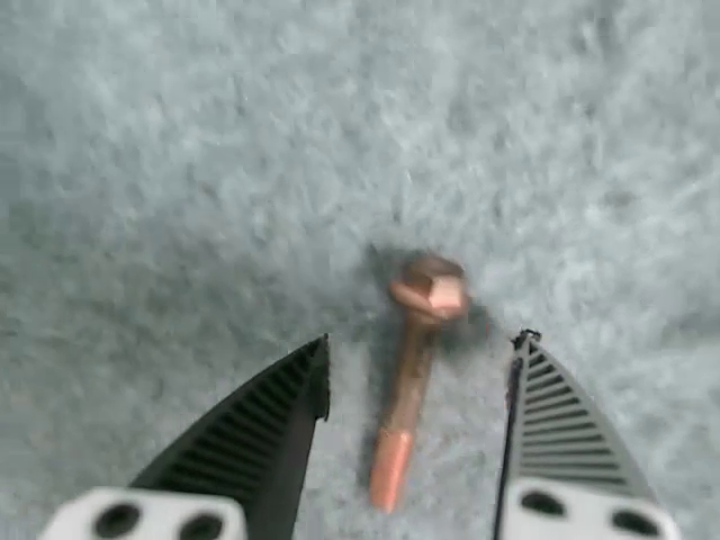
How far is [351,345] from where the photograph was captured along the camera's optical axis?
5.52 inches

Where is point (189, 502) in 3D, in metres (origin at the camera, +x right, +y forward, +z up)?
(-0.024, 0.073, -0.033)

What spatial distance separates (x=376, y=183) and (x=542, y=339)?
5.9cm

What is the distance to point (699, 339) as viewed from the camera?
12.6 cm

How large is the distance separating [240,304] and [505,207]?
7.5 cm

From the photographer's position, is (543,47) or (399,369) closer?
(543,47)

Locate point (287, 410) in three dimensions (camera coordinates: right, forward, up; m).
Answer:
(-0.015, 0.101, -0.028)

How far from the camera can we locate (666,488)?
13.9cm

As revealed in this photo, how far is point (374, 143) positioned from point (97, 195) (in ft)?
0.250

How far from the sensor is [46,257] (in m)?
0.145

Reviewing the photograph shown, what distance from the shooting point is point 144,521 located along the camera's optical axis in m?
0.070

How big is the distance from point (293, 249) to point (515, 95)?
0.216 ft

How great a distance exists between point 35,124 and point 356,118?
8.5cm

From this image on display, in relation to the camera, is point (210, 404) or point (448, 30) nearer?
point (448, 30)

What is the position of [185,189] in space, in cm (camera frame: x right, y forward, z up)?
(-4.6, 13.3, 2.0)

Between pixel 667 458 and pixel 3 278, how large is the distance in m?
0.193

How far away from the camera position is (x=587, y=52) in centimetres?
11.1

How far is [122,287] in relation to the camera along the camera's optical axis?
0.145 meters

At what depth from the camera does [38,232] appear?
143mm

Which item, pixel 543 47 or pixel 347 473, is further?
pixel 347 473

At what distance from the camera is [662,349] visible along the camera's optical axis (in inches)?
5.05
